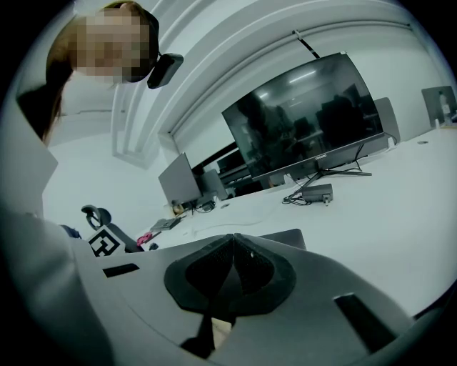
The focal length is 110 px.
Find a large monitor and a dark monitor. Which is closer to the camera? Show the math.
Large monitor: at (316, 111), depth ≈ 28.1 cm
Dark monitor: at (178, 183), depth ≈ 85.4 cm
Comparison: 28.1 < 85.4
Answer: large monitor
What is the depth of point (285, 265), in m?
0.05
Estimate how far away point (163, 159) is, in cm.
118.6
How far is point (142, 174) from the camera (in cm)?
149.1
